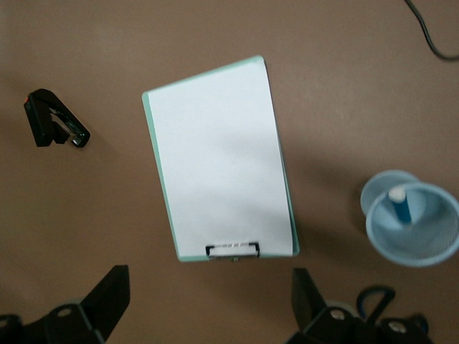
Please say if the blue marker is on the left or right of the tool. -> right
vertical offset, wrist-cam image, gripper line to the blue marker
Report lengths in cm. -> 3 up
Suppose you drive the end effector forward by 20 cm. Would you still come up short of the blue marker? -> no
